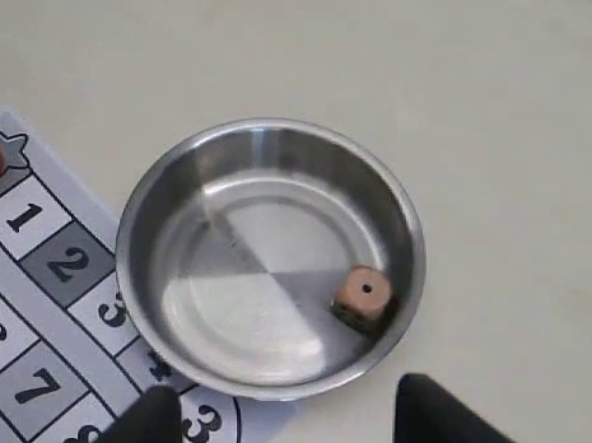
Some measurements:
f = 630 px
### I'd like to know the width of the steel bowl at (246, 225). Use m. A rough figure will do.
That'd be about 0.18 m.

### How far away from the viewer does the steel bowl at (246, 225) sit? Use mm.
Around 421 mm.

